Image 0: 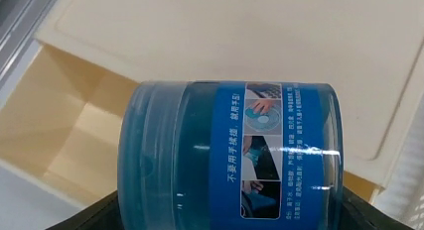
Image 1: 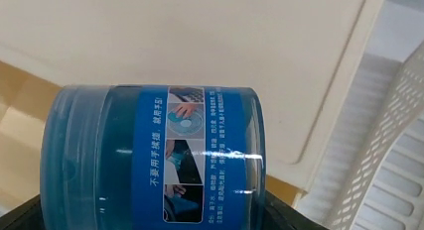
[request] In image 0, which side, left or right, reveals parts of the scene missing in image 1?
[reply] left
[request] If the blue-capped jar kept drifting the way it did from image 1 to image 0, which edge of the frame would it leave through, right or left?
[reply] right
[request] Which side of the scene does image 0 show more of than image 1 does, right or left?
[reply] left
